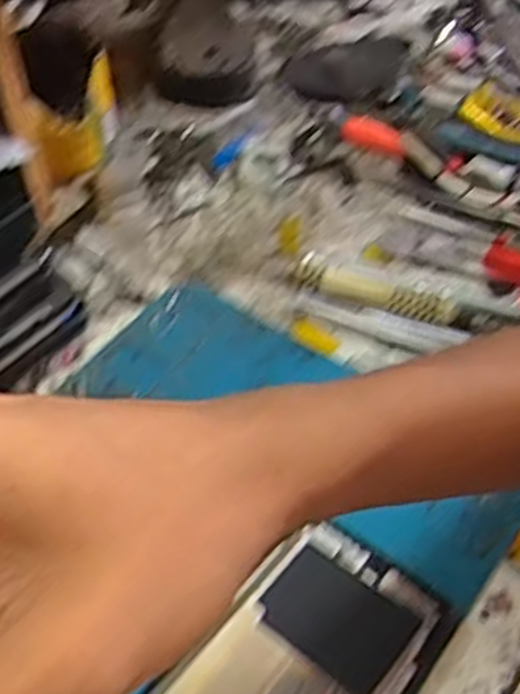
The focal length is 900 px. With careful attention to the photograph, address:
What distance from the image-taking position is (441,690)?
32.1 cm

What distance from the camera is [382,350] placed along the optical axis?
16.46 inches

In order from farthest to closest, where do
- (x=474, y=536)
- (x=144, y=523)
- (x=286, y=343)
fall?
(x=286, y=343), (x=474, y=536), (x=144, y=523)

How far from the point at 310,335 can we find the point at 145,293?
3.34 inches

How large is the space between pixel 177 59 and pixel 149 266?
14.5cm

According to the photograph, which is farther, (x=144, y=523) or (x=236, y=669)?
(x=236, y=669)

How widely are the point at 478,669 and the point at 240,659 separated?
0.286ft

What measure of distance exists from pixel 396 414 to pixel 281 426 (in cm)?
3.3

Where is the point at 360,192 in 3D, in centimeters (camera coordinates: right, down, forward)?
(5.5, -8.4, 49.2)

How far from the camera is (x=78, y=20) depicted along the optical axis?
61.5cm

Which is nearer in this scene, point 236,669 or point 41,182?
point 236,669

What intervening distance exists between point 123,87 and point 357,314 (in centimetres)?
22.5

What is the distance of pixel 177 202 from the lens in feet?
1.604

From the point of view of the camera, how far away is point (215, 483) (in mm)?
193

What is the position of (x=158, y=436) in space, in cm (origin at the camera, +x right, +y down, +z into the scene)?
(-2.1, 1.9, 19.2)

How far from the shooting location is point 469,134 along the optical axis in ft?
1.618

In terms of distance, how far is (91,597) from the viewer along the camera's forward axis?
0.167 m

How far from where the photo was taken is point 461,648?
1.081ft

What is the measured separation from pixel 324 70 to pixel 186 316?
0.679 feet

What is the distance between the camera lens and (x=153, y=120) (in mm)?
530

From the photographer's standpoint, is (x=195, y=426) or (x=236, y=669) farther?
(x=236, y=669)

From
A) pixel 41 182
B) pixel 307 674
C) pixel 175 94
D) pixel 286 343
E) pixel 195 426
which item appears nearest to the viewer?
pixel 195 426

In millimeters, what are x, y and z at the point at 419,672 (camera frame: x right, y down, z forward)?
(57, 117, 319)
